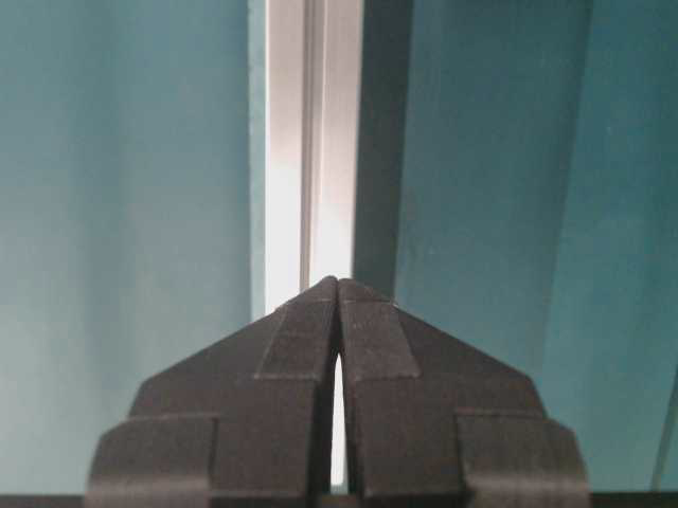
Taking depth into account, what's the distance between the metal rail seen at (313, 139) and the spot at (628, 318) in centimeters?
I'd say 17.3 cm.
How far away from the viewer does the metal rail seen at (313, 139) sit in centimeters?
Estimated at 21.1 cm.
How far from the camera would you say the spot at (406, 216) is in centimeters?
The depth is 27.9 cm.
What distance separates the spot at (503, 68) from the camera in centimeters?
About 25.9 cm from the camera.
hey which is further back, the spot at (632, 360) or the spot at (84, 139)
It would be the spot at (632, 360).
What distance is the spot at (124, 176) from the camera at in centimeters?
Estimated at 26.9 cm.
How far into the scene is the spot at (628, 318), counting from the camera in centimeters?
It's about 30.0 cm away.
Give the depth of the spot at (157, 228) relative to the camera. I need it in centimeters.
Somewhere near 27.8 cm.
